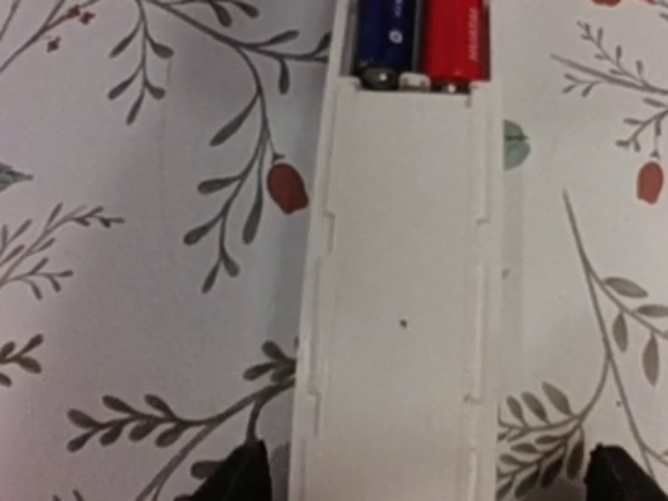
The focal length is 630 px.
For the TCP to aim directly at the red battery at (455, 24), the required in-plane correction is 0.2 inches to the right and 2.5 inches up.
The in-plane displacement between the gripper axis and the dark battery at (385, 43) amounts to 0.3 inches to the left and 2.4 inches up.
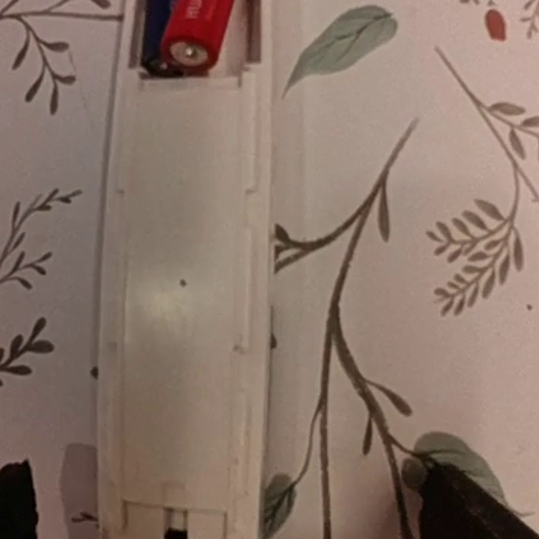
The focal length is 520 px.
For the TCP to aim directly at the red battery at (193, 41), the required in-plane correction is 0.2 inches to the left and 3.2 inches up.
